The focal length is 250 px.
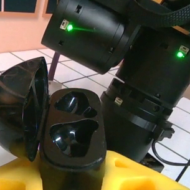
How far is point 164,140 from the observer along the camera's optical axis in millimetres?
477

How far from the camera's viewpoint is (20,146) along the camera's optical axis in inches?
2.71

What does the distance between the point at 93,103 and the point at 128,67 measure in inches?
4.65

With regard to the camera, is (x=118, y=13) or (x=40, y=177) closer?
(x=40, y=177)

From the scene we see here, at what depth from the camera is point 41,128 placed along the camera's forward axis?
0.08 meters

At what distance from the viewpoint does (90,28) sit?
0.18 m

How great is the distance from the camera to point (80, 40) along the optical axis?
181 mm

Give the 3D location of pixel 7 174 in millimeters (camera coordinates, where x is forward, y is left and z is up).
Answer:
(71, 26, -23)

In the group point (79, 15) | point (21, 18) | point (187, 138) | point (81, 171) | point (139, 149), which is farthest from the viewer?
point (21, 18)

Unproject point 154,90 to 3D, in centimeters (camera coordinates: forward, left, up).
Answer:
(19.5, -4.5, 0.4)

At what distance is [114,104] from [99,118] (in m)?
0.12

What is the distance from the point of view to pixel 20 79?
0.254ft

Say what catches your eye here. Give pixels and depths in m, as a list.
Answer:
- charging case (69,138): 0.081 m

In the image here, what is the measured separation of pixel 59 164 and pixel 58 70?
0.58m

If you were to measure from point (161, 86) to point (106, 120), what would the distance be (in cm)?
5.2

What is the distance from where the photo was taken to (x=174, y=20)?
0.17 meters

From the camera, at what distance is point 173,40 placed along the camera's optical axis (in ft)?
0.62

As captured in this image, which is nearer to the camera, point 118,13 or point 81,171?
point 81,171
